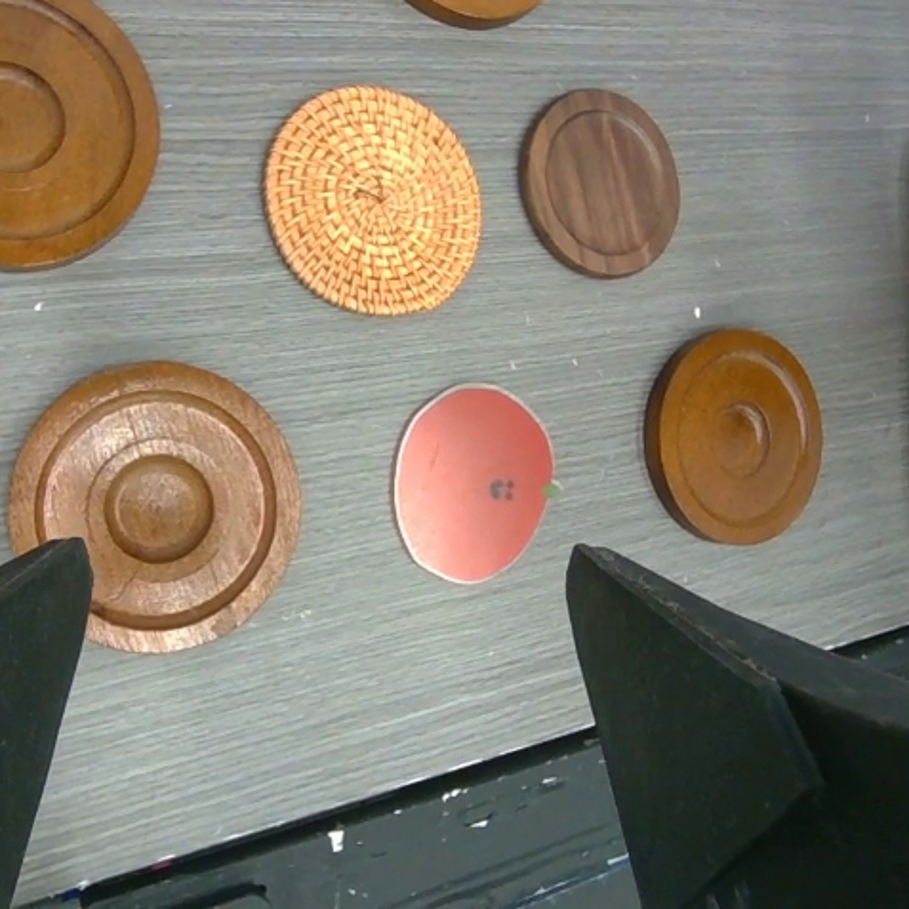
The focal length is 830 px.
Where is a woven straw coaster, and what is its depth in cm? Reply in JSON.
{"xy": [372, 189], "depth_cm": 34.5}
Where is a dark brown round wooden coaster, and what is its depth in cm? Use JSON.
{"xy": [601, 199], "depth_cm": 38.7}
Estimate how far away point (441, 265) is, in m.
0.357
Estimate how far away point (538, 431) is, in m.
0.380
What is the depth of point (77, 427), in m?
0.298
